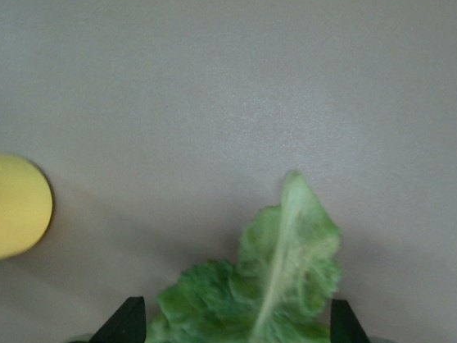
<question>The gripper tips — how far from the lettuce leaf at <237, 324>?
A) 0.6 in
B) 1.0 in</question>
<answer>B</answer>
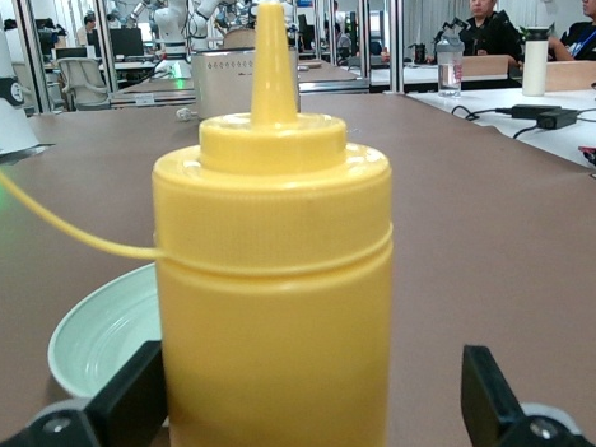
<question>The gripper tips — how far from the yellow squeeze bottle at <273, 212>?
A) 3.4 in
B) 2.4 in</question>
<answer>A</answer>
